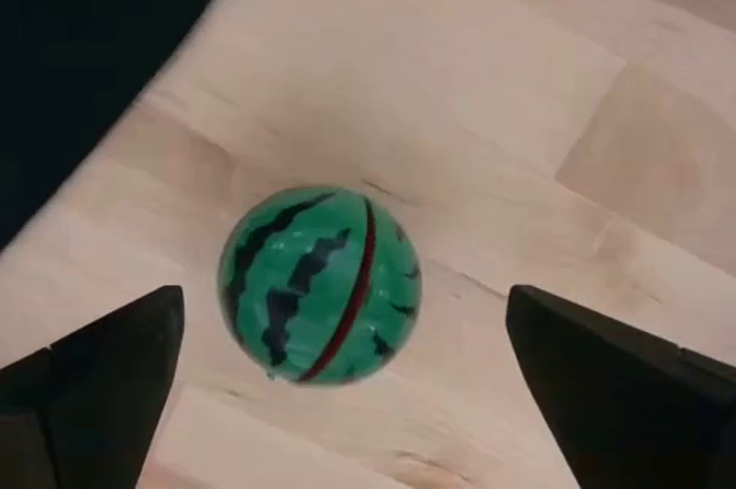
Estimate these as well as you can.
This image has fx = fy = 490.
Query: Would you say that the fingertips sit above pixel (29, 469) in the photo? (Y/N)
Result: Y
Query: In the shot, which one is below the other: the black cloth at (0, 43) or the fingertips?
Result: the fingertips
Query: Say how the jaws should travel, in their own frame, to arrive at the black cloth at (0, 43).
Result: 116 mm to the left, 54 mm up, 81 mm forward
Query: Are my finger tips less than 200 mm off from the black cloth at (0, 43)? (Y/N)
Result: Y
